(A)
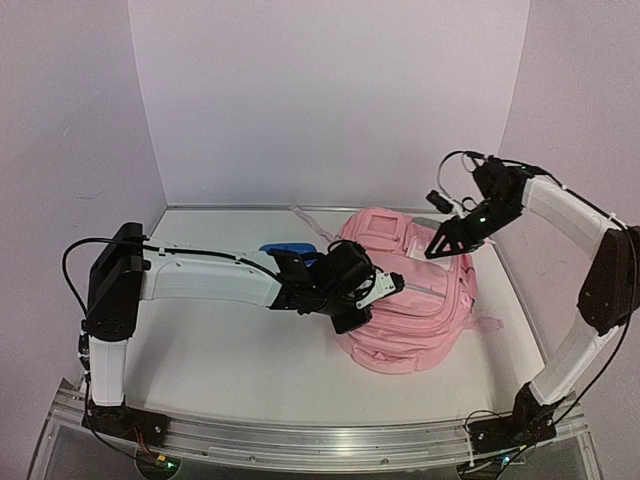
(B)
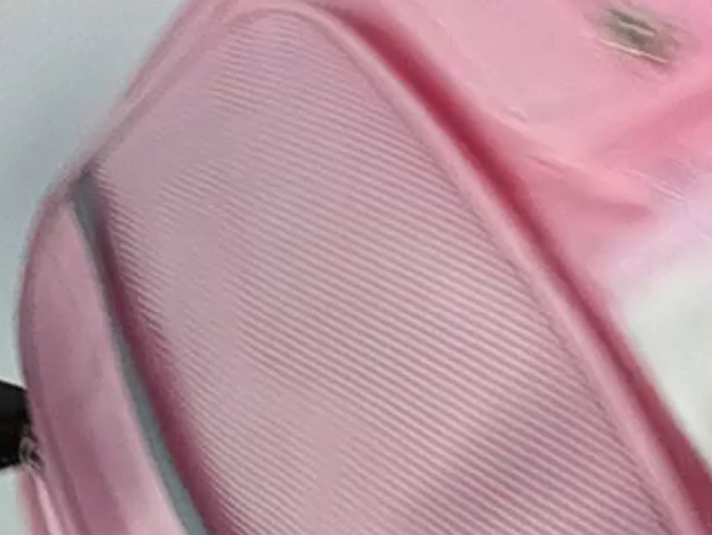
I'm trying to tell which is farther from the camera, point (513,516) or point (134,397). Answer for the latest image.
Measured from the camera, the farther of point (513,516) and point (134,397) is point (134,397).
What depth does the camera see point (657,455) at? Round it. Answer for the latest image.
The camera is separated from point (657,455) by 5 inches.
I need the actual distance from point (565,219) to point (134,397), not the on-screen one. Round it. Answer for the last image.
The estimated distance from point (134,397) to point (565,219) is 4 inches.
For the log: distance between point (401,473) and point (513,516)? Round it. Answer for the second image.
Point (401,473) and point (513,516) are 1 inch apart.
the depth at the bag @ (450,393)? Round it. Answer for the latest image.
Looking through the camera, the bag @ (450,393) is about 6 inches away.
